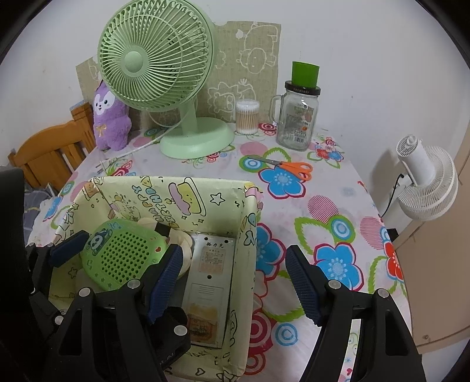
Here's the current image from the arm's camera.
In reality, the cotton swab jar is 5 cm wide.
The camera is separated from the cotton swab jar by 36 cm.
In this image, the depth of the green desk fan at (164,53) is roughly 17 cm.
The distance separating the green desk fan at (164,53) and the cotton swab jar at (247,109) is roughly 23 cm.
